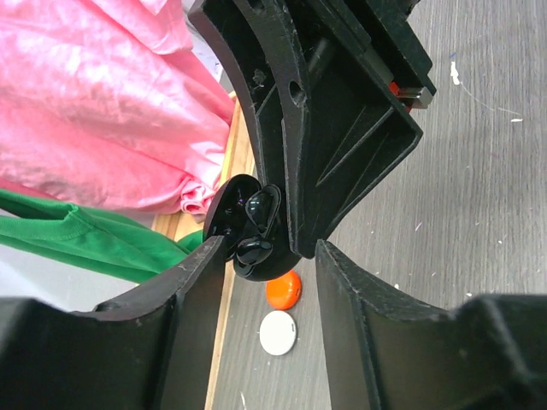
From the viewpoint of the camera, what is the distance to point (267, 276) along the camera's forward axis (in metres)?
0.16

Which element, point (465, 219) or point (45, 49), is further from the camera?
point (45, 49)

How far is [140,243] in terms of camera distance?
38.7 cm

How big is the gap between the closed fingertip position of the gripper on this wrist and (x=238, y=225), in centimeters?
2.6

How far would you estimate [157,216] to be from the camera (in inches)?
26.48

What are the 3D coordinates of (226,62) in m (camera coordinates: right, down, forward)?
(-0.022, -0.068, 0.157)

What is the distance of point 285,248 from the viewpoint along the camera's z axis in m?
0.16

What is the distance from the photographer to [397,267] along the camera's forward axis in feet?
1.06

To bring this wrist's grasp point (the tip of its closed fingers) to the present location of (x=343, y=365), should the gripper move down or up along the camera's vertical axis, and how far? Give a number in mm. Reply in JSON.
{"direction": "down", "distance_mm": 25}

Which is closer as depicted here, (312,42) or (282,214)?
(312,42)

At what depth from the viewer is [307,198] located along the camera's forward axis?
151mm

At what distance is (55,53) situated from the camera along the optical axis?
43.6 cm

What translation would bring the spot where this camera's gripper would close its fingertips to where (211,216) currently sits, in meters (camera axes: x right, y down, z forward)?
(-0.028, -0.012, 0.014)

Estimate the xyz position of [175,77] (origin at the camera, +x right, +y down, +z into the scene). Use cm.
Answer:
(-14.5, -19.1, 49.2)

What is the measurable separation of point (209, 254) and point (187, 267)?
0.050ft

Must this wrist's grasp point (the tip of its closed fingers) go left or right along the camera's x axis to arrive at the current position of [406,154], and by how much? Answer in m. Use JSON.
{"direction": "right", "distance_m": 0.063}

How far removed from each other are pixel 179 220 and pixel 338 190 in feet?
1.90

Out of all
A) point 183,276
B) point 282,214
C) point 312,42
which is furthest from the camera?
point 282,214

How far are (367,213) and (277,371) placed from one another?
0.686ft

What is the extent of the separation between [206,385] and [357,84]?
0.411ft

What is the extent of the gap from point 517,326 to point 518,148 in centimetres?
31.5

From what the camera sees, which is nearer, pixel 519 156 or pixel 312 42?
pixel 312 42

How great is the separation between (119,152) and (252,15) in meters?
0.55

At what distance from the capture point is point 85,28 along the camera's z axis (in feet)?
1.40

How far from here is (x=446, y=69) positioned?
1.181 ft

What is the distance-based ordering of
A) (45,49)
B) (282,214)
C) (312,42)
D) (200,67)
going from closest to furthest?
(312,42)
(282,214)
(45,49)
(200,67)

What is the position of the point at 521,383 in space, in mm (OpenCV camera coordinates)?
(23, 16, 31)
